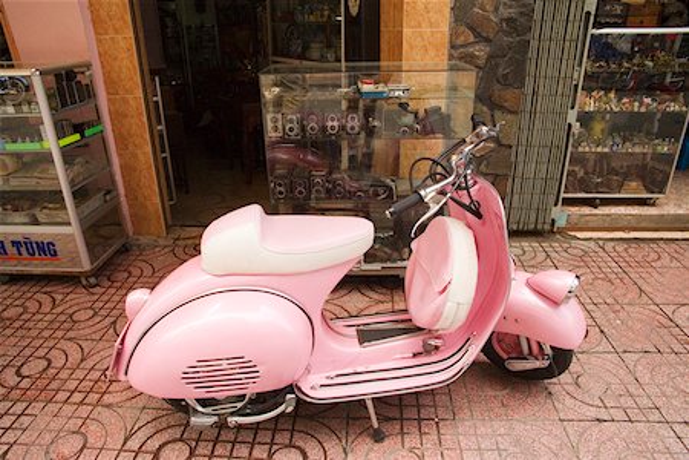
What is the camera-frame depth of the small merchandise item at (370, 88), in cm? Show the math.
Opposite edges: (356, 88), (387, 88)
Real size across the view: about 16.9 cm
Size in pixels = 387 - 356 = 31 px
Focal length: about 490 px
Distance from the camera = focal length * real size / size in pixels = 490 * 16.9 / 31 = 267.1 cm
